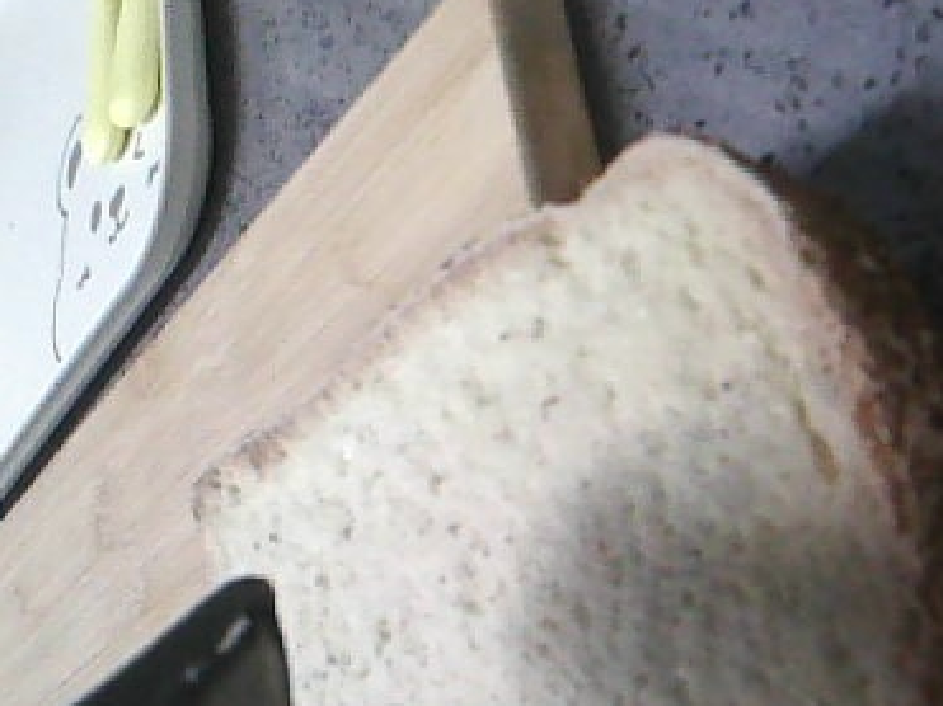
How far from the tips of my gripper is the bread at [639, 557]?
1.4 centimeters
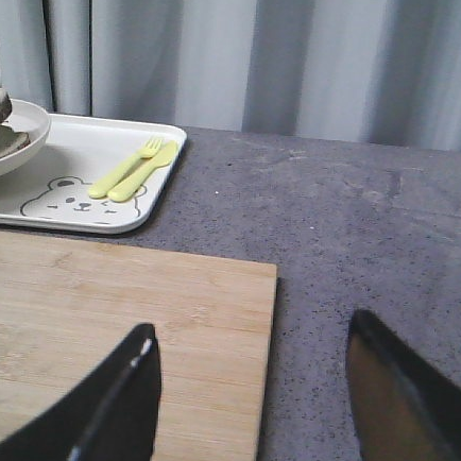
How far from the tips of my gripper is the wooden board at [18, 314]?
29.7 centimeters
